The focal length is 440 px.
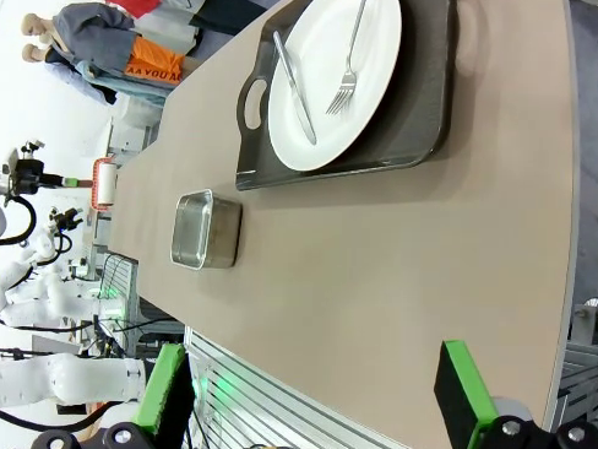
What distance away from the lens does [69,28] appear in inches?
91.74

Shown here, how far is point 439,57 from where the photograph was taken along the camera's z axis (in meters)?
0.387

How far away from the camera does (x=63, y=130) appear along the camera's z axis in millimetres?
4308

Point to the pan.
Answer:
(206, 230)

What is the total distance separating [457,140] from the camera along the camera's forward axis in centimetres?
36.5

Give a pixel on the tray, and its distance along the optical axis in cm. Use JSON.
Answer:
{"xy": [420, 118], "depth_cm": 40.0}

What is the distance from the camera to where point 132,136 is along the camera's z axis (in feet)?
15.141

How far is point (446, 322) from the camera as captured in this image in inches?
13.63

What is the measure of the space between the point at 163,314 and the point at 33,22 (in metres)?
2.088

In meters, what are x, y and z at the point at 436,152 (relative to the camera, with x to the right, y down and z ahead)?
(0.124, -0.065, 0.384)

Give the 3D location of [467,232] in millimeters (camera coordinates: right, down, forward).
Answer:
(137, 6, 344)

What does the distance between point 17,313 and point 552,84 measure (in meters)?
2.261

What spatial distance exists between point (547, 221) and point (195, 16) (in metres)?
2.354

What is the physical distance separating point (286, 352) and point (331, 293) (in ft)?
0.373

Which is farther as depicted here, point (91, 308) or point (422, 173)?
point (91, 308)

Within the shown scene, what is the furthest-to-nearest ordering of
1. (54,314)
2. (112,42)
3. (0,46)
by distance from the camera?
1. (0,46)
2. (112,42)
3. (54,314)

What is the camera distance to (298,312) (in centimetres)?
52.6

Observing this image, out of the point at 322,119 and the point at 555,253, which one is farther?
the point at 322,119

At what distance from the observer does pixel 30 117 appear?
4049mm
